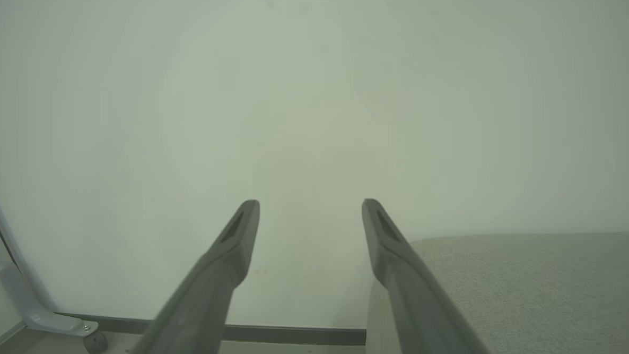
measured depth of point (483, 285) (centimetres) = 28.7
farther target (point (94, 11), point (461, 18)) = point (94, 11)
measured distance point (94, 11) to point (267, 92) (centimetres) = 31.0
depth to point (227, 46) (centimetres) = 43.3
point (227, 46) → point (328, 54) length (centimetres) = 15.7
point (267, 92) range from camera (centimetres) = 44.9
